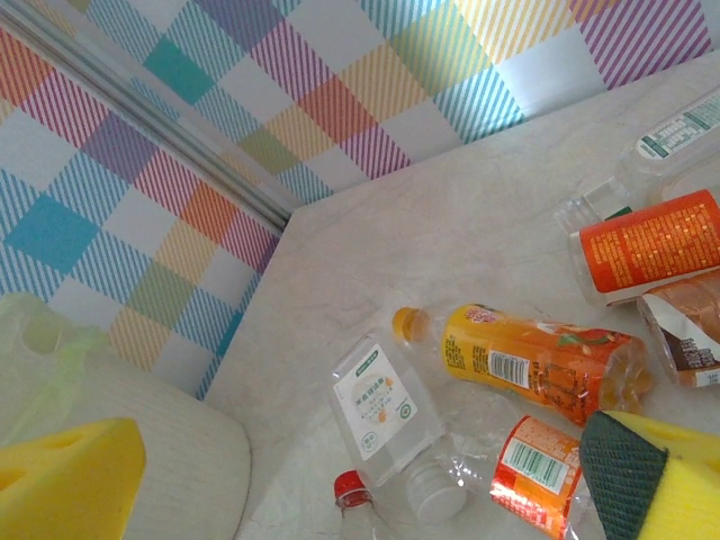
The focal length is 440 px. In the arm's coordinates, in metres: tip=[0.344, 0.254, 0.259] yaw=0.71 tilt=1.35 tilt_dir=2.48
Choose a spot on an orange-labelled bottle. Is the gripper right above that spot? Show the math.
Orange-labelled bottle: pixel (529, 363)
Going straight down, the gripper lands: below the picture
Gap right in the picture ≈ -0.013 m
Gap up in the picture ≈ 0.122 m
Picture right, in the arm's axes = (cos(yaw), sin(yaw)) = (cos(0.71), sin(0.71)) = (0.758, 0.652)
Picture up, in the arm's axes = (-sin(yaw), cos(yaw)) = (-0.652, 0.758)
Move = gap right × picture right + gap up × picture up = -0.013 × (0.758, 0.652) + 0.122 × (-0.652, 0.758) = (-0.089, 0.084) m
Goal = tip + move = (0.344, 0.254) + (-0.089, 0.084) = (0.255, 0.338) m
Length of the move = √((-0.089)² + 0.084²) = 0.122 m
Lined up (within 0.02 m)? 0.122 ≥ 0.02, so no
